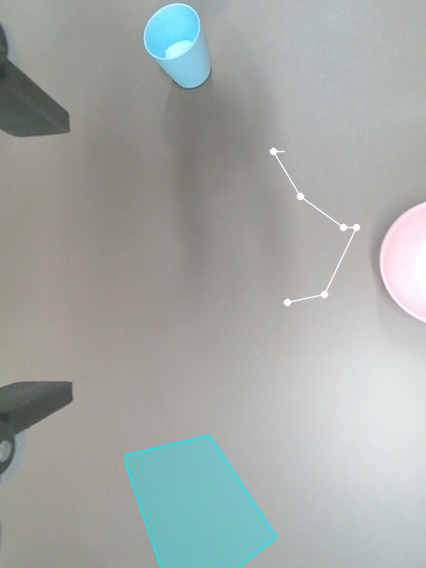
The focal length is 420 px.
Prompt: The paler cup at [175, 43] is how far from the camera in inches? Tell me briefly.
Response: Close to 22.5 inches.

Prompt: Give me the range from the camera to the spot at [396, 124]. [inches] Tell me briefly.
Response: About 20.2 inches from the camera.

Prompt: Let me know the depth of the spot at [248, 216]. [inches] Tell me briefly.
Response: Maybe 21.8 inches.

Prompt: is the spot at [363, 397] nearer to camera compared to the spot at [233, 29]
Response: yes

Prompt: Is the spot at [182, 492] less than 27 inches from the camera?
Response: yes

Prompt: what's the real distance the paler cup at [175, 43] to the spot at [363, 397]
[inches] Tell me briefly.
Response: Roughly 20.5 inches.

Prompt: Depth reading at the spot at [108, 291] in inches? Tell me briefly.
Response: 23.6 inches or so.

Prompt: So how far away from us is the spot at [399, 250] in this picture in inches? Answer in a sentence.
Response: I'd say 18.5 inches.

